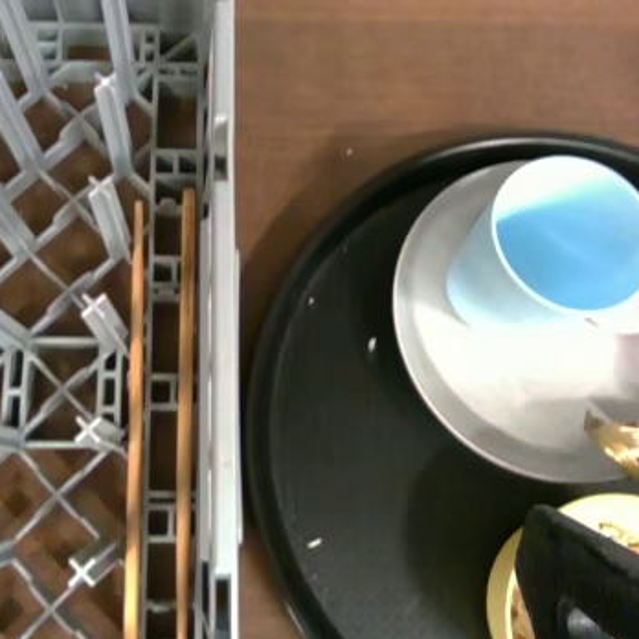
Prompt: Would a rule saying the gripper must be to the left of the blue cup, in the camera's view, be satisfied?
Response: yes

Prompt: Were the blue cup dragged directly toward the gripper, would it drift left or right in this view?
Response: left

